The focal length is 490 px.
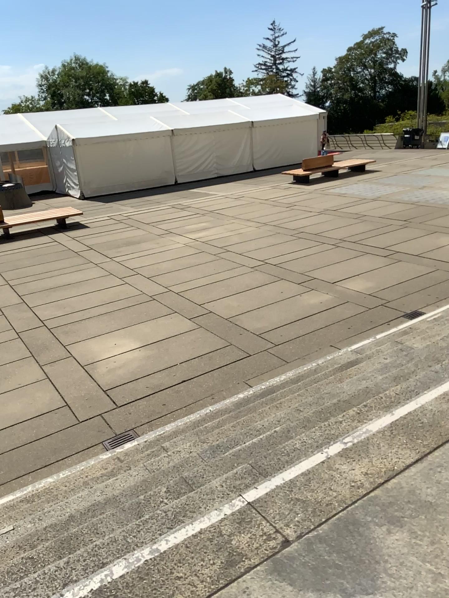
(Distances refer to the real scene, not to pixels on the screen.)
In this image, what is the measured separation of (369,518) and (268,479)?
49cm

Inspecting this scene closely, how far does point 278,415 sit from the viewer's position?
3475mm

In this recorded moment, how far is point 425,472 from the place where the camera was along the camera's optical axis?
2.15 meters

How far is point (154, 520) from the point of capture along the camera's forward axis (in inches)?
88.4

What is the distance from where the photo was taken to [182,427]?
4211mm

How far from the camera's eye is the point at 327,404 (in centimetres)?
337

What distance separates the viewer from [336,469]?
7.34ft

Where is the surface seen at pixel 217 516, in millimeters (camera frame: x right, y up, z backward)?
(-25, -915, -2021)

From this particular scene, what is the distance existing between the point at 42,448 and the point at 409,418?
332 cm

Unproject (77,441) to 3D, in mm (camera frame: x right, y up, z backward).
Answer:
(-1354, -1381, -4582)

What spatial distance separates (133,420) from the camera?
488 centimetres

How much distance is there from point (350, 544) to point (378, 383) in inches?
68.9

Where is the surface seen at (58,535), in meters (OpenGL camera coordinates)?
(-0.81, -1.20, -2.44)

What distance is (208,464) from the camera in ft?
9.10

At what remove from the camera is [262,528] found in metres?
1.95
